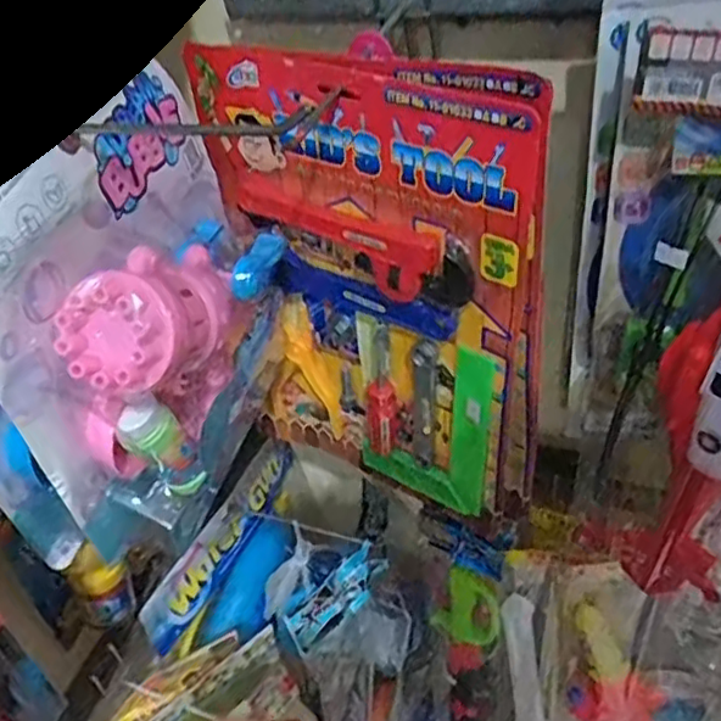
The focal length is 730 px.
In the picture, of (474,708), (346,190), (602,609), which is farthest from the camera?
(474,708)

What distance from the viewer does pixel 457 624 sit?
2.686 ft

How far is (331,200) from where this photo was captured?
1.631 ft

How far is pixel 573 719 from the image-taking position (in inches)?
35.17

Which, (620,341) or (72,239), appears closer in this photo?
(72,239)

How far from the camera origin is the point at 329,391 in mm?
632

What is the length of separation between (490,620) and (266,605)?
251 mm

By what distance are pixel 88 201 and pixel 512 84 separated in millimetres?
235

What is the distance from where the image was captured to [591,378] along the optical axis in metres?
0.615

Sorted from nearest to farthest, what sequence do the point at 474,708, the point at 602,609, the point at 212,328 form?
the point at 212,328, the point at 602,609, the point at 474,708

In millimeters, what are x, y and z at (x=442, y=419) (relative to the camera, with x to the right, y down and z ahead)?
(64, 46, 570)

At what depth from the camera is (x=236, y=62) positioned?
18.58 inches

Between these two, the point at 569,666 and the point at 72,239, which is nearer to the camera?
the point at 72,239

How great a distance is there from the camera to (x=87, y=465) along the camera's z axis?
0.443 metres

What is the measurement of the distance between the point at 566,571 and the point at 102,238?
1.803 ft

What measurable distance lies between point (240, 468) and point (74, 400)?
1.419 ft

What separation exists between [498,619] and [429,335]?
412 millimetres

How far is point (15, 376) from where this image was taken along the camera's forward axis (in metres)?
0.359

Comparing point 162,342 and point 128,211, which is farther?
point 128,211

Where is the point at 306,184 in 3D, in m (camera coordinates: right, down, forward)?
(-0.037, -0.120, 0.501)

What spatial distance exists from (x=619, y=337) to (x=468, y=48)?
24.7cm

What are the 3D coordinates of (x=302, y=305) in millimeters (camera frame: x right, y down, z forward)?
(-46, -44, 584)

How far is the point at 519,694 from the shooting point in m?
0.895
